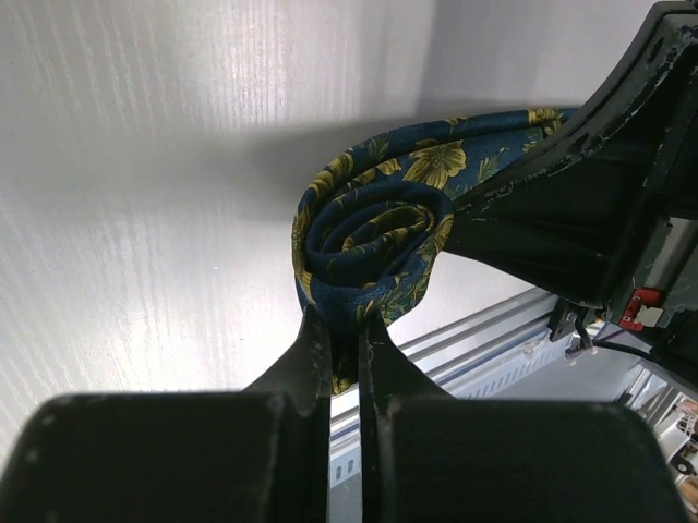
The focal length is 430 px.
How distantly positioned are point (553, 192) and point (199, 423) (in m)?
0.161

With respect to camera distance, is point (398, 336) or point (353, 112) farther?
point (398, 336)

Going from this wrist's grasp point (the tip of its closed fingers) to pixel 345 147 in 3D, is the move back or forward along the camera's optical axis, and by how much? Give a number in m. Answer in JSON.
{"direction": "forward", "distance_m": 0.041}

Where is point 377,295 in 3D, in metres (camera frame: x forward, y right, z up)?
(0.119, 0.007, -0.009)

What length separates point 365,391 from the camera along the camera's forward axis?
79mm

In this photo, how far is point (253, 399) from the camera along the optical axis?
0.034 meters

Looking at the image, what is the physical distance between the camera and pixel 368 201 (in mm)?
151

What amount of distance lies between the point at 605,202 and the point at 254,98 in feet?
0.441

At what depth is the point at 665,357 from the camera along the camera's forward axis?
38.8 centimetres

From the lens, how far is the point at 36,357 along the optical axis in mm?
162

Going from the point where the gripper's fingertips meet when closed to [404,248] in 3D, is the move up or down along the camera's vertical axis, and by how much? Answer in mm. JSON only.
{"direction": "up", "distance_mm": 23}

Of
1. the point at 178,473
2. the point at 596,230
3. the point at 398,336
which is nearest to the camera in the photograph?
the point at 178,473

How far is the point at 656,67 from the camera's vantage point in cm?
12.2

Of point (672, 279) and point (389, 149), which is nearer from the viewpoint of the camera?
point (672, 279)

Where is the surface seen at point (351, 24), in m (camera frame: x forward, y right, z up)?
(0.163, 0.000, 0.094)

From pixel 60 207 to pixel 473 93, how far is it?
0.190 meters

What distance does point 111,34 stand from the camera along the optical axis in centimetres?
12.5

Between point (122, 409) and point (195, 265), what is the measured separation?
0.155 m

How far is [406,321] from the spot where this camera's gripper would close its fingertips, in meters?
0.149

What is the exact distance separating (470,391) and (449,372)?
0.192 ft

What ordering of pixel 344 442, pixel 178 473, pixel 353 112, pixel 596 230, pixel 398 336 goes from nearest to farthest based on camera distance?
pixel 178 473
pixel 344 442
pixel 596 230
pixel 353 112
pixel 398 336

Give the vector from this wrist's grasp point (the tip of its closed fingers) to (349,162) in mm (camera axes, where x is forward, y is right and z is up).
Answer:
(14, 1, 57)

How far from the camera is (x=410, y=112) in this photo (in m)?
0.200

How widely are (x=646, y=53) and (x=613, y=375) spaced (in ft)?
2.245

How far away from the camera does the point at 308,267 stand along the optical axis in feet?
0.431

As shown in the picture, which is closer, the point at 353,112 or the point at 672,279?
the point at 672,279

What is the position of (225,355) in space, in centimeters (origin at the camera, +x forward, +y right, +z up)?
(21.4, -6.5, -4.6)
